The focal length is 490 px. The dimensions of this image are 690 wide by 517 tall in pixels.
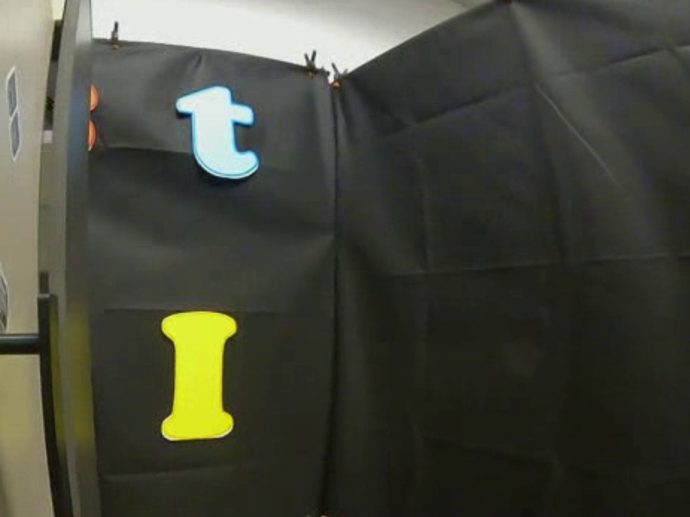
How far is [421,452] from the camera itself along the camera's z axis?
38.72 inches

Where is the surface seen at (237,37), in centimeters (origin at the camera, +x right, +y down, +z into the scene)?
(-26.6, -77.8, 131.4)

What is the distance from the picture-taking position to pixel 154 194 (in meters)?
1.034

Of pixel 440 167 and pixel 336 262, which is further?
pixel 336 262

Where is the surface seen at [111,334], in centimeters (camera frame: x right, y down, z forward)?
(-49.9, 18.3, 92.3)

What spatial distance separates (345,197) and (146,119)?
57.0 centimetres

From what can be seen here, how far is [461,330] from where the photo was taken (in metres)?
0.968

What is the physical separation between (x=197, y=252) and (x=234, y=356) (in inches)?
11.55

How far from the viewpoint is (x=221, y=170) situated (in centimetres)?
112.1

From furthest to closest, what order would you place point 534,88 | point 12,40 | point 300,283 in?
point 300,283 → point 534,88 → point 12,40

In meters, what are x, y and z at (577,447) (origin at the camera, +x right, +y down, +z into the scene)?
(0.438, 0.336, 0.712)

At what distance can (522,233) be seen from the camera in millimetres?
882

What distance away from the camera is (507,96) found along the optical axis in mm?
912

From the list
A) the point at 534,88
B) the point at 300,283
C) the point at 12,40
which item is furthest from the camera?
the point at 300,283

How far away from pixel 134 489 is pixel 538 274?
998 millimetres

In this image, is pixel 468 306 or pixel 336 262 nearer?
pixel 468 306

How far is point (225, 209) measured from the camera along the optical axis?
1131mm

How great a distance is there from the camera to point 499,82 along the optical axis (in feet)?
3.031

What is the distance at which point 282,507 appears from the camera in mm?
1092

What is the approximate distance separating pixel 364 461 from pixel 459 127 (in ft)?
2.984

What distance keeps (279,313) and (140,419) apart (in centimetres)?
44.4

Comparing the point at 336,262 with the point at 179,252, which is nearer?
the point at 179,252

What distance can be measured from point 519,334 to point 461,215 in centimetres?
30.3
